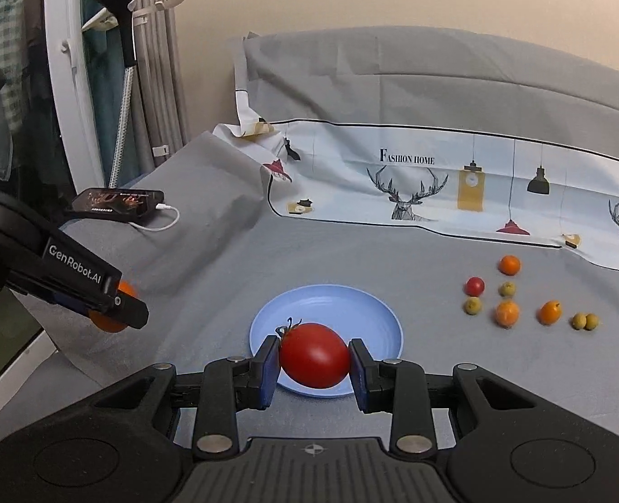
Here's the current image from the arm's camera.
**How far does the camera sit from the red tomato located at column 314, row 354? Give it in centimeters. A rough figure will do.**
12

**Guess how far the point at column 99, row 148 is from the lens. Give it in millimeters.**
941

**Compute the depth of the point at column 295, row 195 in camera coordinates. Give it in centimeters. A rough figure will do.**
80

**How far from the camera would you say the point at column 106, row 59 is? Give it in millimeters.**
770

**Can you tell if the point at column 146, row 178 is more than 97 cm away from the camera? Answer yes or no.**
no

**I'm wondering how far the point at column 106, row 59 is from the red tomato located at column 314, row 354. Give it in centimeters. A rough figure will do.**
109

